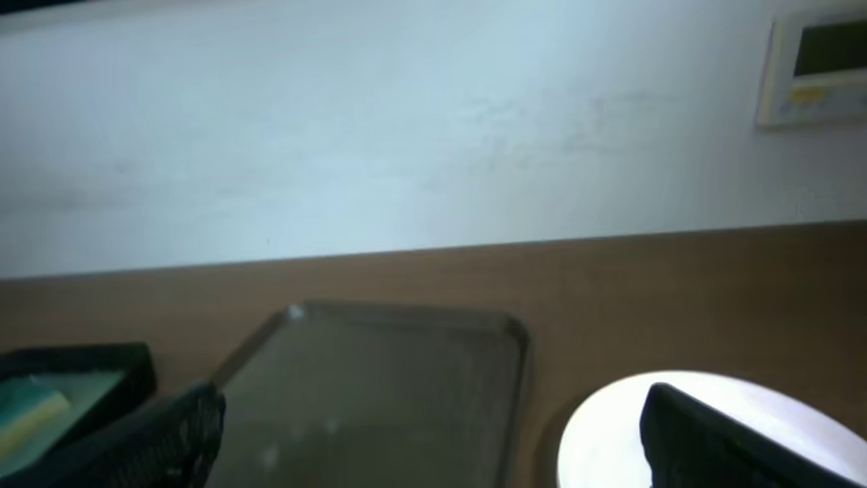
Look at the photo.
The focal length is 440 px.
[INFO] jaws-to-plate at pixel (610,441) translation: right 5.1in, down 7.4in, forward 6.1in
